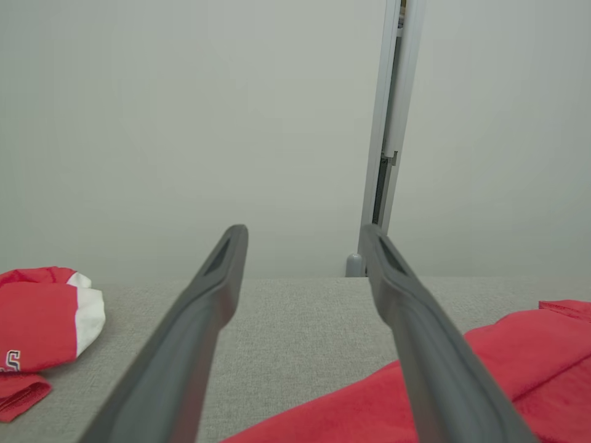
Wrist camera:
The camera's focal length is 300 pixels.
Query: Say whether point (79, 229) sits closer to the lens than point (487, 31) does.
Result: No.
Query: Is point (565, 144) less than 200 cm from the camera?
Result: Yes.
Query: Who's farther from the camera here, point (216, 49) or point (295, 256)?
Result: Comparing point (295, 256) and point (216, 49), the more distant object is point (295, 256).
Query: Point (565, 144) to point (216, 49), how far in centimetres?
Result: Straight-line distance, point (565, 144) to point (216, 49): 86.5 cm.
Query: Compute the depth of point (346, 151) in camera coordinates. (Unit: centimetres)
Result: In this image, the depth of point (346, 151) is roughly 68.0 cm.
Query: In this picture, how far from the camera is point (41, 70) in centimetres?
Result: From the lens, point (41, 70) is about 59.2 cm away.
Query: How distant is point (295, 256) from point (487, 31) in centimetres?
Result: The 3D distance between point (487, 31) and point (295, 256) comes to 66.7 cm.
